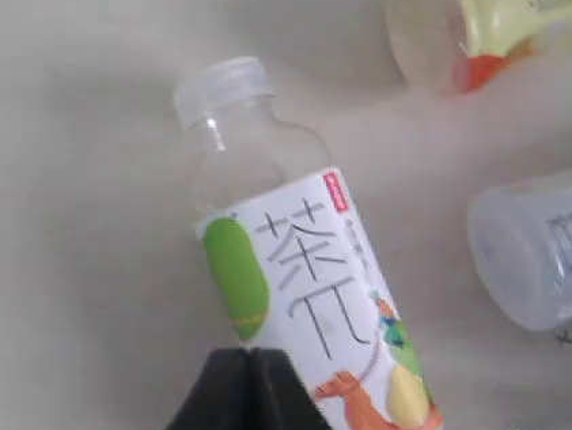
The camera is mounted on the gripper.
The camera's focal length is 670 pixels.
3D distance between pixel (122, 80) and pixel (222, 129) (cm) = 6.1
camera depth of pixel (477, 283) (cm) = 32.3
pixel (131, 268) to pixel (477, 283) straight line (cm) = 16.2
